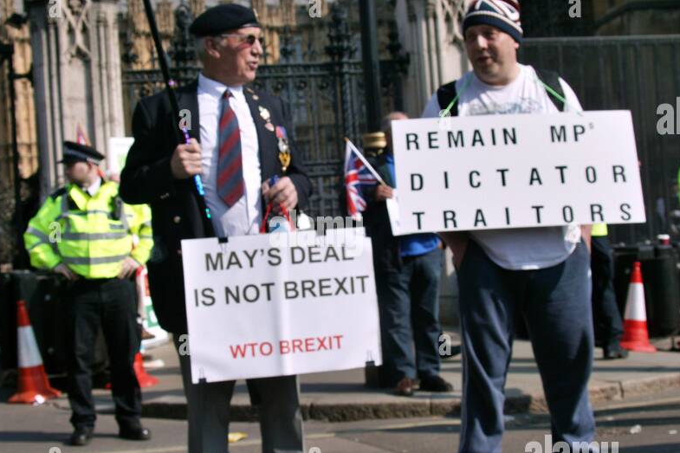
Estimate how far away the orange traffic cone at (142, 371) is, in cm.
1078.9
